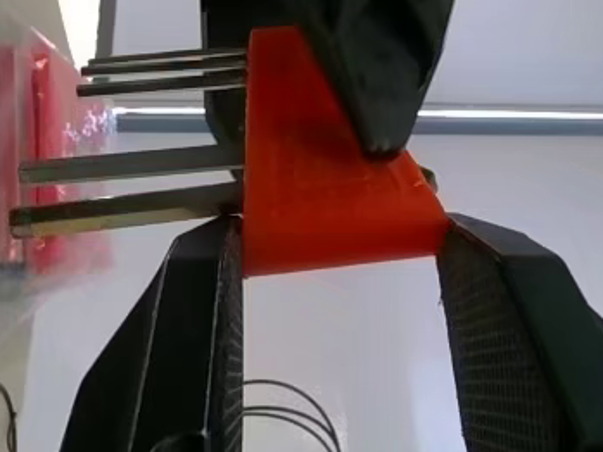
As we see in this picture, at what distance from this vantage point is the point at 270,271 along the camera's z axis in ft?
0.315

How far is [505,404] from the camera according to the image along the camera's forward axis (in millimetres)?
76

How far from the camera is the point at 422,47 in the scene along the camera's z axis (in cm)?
9.9

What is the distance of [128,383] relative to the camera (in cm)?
6.6

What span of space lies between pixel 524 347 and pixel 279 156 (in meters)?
0.046

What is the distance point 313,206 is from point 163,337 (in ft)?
0.111

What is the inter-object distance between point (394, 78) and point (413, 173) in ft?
0.049

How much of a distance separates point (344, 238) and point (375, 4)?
0.108ft

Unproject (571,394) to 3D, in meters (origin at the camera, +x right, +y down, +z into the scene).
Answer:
(0.024, 0.015, 0.065)

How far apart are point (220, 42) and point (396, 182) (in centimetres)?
8.9

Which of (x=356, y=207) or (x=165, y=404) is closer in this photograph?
(x=165, y=404)

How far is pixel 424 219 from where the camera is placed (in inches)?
3.76

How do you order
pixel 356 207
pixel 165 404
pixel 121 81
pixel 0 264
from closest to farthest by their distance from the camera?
pixel 165 404 < pixel 356 207 < pixel 121 81 < pixel 0 264

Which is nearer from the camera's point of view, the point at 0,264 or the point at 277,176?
the point at 277,176

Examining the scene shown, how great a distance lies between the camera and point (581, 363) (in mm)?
68

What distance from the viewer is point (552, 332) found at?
0.071 meters

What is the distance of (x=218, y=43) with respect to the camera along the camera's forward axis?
0.170 metres

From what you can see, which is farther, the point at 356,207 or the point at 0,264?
the point at 0,264

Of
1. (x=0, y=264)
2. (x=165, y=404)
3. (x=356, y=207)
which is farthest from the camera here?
(x=0, y=264)

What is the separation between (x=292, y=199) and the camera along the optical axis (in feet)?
0.317

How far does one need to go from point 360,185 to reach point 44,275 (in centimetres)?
51.8

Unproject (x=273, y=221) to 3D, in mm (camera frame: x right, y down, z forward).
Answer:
(-4, -1, 94)

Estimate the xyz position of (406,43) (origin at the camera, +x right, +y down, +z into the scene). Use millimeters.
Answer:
(15, -26, 100)
